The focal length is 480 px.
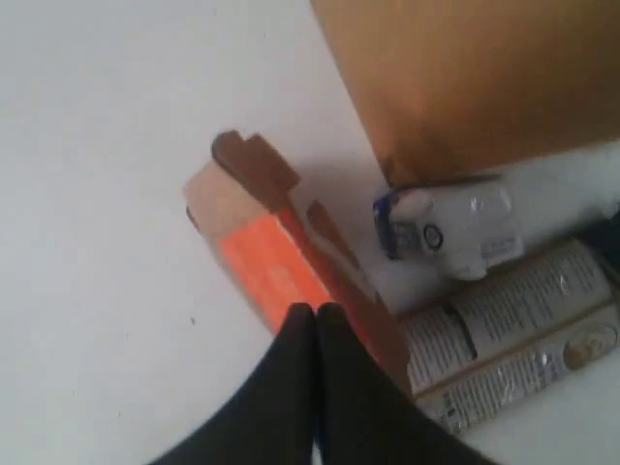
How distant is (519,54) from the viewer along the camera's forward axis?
156 millimetres

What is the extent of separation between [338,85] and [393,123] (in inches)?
3.33

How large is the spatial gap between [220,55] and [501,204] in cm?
21.6

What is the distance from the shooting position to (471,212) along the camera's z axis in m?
0.244

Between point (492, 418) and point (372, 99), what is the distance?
0.247m

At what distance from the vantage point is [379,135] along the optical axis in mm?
326

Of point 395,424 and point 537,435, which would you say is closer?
point 395,424

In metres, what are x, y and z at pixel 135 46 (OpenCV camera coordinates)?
(-0.119, -0.112, 0.330)

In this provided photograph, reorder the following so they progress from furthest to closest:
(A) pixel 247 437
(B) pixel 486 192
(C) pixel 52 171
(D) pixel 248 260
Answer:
(C) pixel 52 171 → (B) pixel 486 192 → (D) pixel 248 260 → (A) pixel 247 437

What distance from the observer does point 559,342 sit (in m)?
0.325

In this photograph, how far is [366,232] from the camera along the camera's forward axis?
351mm

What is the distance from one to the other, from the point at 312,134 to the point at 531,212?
0.580ft

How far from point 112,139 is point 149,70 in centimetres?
5.4

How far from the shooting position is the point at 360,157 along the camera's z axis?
35.5 centimetres

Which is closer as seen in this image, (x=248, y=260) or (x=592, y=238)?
(x=248, y=260)

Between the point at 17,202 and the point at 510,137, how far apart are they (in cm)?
29.4

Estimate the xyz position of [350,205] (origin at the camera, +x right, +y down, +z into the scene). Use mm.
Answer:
(31, -4, 351)

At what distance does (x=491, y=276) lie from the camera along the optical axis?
0.342 metres

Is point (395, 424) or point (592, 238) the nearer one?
point (395, 424)

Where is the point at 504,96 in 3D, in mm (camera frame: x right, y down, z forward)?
(70, -41, 172)

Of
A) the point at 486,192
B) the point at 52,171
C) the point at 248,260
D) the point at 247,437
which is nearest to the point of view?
the point at 247,437

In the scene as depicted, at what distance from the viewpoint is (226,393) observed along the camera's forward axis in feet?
1.069

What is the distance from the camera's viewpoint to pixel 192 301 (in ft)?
1.073
